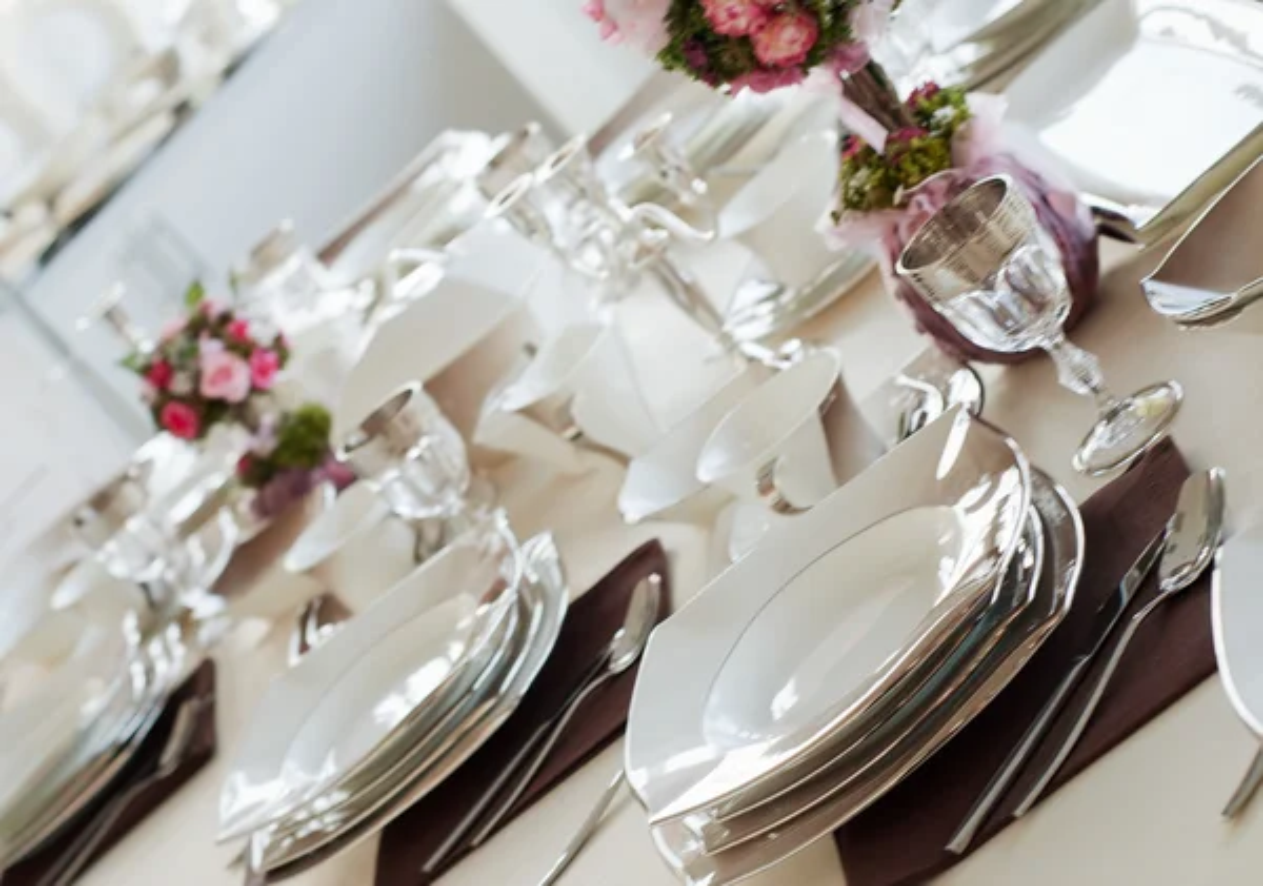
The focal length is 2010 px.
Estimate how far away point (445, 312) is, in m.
1.575
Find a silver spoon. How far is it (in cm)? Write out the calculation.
Location: (1173, 577)
Endpoints: (1021, 813), (1219, 472)
Span in the image = √((1219 - 1021)² + (813 - 472)²) = 394 px
Physical span ≈ 17.7 cm
Distance = focal length · physical span / span in the image = 2010 · 17.7 / 394 = 90.3 cm
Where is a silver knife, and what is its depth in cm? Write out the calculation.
Location: (1061, 693)
Endpoints: (956, 853), (1163, 529)
Span in the image = √((1163 - 956)² + (853 - 529)²) = 384 px
Physical span ≈ 17.2 cm
Distance = focal length · physical span / span in the image = 2010 · 17.2 / 384 = 90.0 cm
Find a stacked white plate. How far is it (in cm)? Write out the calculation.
Location: (392, 701)
Endpoints: (249, 844), (556, 550)
Span in the image = √((556 - 249)² + (844 - 550)²) = 425 px
Physical span ≈ 26.6 cm
Distance = focal length · physical span / span in the image = 2010 · 26.6 / 425 = 125.8 cm
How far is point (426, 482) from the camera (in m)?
1.427
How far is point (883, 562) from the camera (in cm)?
100.6
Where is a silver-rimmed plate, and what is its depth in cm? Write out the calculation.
Location: (824, 661)
Endpoints: (634, 788), (1013, 447)
Span in the image = √((1013 - 634)² + (788 - 447)²) = 510 px
Physical span ≈ 25.0 cm
Distance = focal length · physical span / span in the image = 2010 · 25.0 / 510 = 98.5 cm
